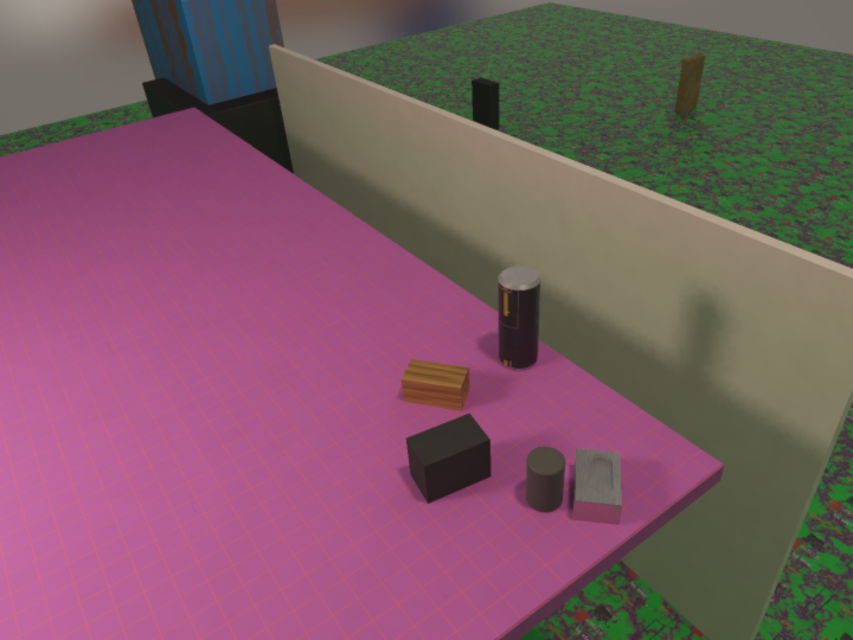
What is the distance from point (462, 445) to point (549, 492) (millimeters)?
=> 101 millimetres
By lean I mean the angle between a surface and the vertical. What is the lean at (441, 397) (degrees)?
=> 0°
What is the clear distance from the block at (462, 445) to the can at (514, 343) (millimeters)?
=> 151 millimetres
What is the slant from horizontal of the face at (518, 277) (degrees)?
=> 0°
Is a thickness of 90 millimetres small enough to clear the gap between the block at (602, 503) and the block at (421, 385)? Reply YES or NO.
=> YES
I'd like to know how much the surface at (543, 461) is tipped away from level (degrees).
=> 0°
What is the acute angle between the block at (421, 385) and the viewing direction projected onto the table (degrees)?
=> 70°
